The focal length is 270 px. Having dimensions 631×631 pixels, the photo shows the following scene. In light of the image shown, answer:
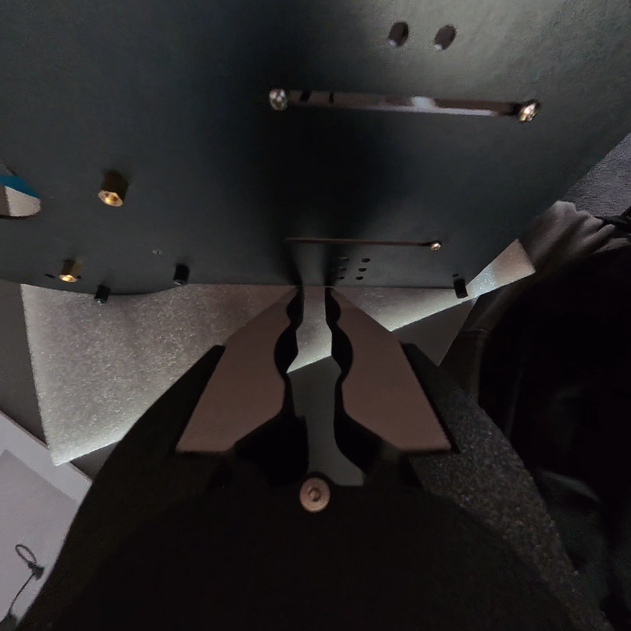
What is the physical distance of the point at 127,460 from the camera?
0.06 m

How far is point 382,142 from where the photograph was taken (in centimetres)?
8.0

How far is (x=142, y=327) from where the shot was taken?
0.16 metres

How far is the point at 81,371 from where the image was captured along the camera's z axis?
0.15m

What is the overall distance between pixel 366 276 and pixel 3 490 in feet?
0.72

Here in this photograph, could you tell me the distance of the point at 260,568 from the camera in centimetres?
4.2

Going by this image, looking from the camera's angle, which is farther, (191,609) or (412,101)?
(412,101)

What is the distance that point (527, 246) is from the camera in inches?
11.02

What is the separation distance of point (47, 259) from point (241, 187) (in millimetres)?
110

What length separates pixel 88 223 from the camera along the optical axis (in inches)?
4.34

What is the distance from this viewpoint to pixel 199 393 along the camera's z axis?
0.252ft

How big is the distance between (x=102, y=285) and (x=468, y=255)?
0.19 meters

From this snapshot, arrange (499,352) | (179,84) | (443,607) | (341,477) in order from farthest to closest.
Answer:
(499,352) → (341,477) → (179,84) → (443,607)

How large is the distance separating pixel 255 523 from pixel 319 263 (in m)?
0.11

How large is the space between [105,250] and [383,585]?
152 millimetres

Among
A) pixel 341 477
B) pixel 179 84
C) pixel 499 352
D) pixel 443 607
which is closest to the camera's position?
pixel 443 607

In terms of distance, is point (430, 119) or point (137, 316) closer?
point (430, 119)

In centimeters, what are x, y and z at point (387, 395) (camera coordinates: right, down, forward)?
(2.0, 2.2, 7.6)

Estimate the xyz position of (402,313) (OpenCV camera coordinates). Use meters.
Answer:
(0.050, -0.001, 0.155)

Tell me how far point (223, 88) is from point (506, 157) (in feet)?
0.27

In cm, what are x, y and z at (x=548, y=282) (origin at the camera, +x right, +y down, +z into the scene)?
(21.4, -3.0, 24.8)

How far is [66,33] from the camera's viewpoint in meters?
0.06

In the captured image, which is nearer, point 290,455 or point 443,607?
point 443,607
